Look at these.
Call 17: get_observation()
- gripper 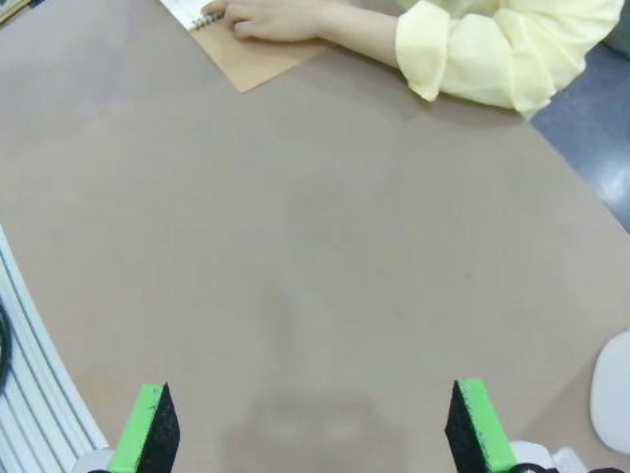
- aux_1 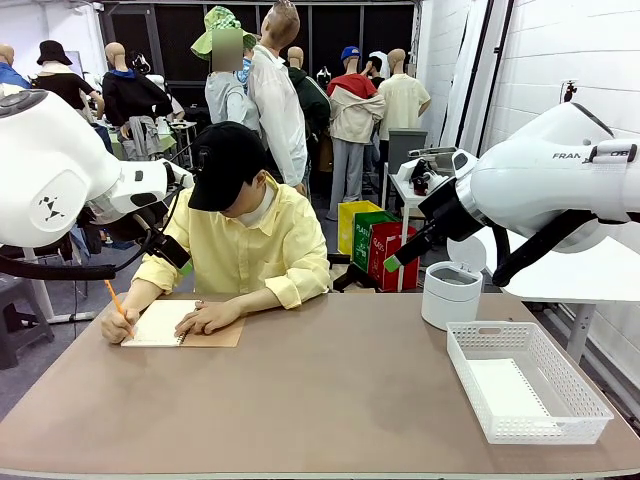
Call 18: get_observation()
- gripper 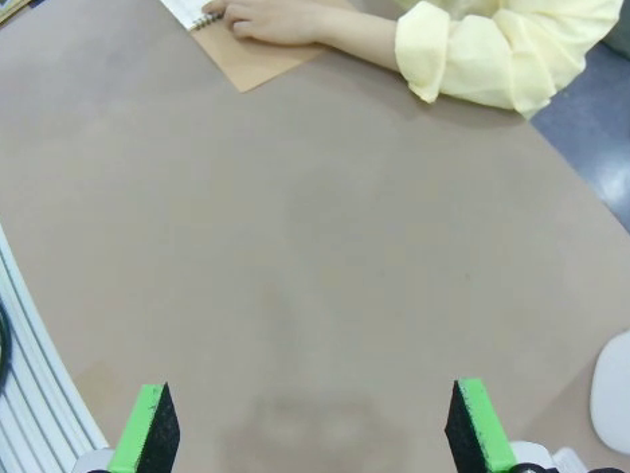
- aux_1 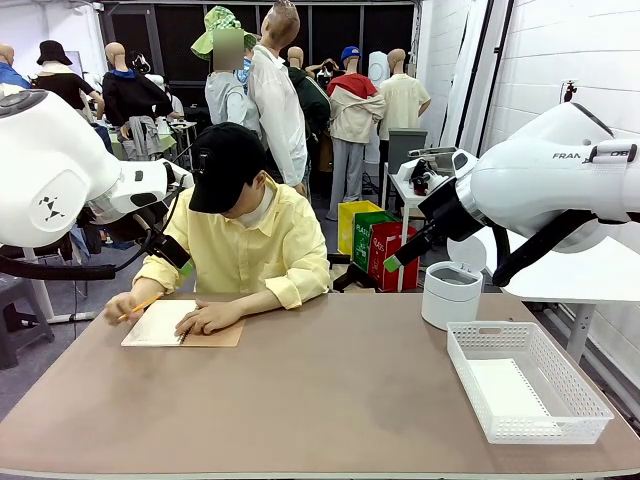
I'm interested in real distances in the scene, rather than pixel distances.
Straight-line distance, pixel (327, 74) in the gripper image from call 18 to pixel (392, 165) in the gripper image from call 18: one hundred forty-eight millimetres.
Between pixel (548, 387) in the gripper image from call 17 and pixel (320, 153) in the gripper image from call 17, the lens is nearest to pixel (548, 387) in the gripper image from call 17.
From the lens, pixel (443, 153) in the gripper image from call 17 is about five hundred thirty-six millimetres away.
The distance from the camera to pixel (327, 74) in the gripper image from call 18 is five hundred seventy-seven millimetres.
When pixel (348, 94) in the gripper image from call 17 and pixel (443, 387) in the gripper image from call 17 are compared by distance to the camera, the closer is pixel (443, 387) in the gripper image from call 17.
